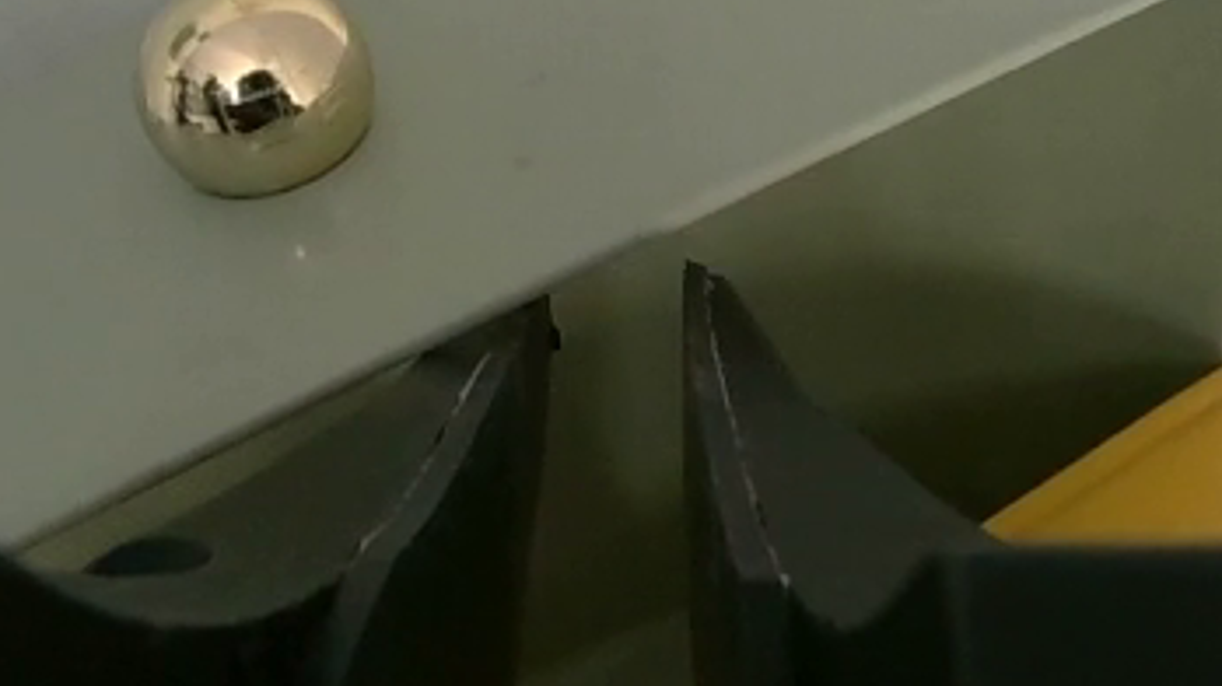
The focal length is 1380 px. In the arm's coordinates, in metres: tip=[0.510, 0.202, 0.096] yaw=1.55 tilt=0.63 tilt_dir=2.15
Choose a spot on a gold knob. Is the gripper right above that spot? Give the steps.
Gold knob: at (253, 64)
Spot straight below the gripper: (366, 30)
Gap right in the picture ≈ -0.032 m
Gap up in the picture ≈ 0.031 m (measured in the arm's xy plane; from this camera angle, the point appears below the landing spot)
Picture right, in the arm's axes = (cos(yaw), sin(yaw)) = (cos(1.55), sin(1.55)) = (0.021, 1.000)
Picture up, in the arm's axes = (-sin(yaw), cos(yaw)) = (-1.000, 0.021)
Move = gap right × picture right + gap up × picture up = -0.032 × (0.021, 1.000) + 0.031 × (-1.000, 0.021) = (-0.032, -0.031) m
Target = tip + move = (0.510, 0.202) + (-0.032, -0.031) = (0.478, 0.171) m
Distance to move = √((-0.032)² + (-0.031)²) = 0.045 m
Lined up (within 0.02 m)? 0.045 ≥ 0.02, so no
